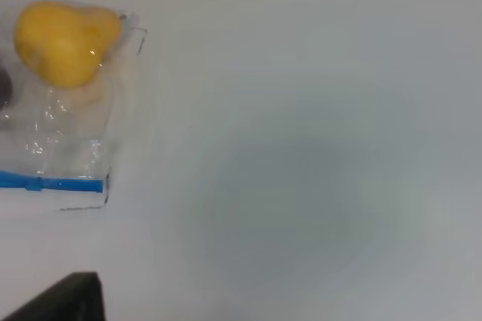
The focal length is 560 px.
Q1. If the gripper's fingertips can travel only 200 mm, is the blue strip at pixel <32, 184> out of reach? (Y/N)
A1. Y

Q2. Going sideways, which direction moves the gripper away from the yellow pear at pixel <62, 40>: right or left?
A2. right

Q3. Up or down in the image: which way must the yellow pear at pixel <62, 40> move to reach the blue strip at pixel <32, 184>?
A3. down

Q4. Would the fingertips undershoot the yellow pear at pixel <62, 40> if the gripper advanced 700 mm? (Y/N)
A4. N

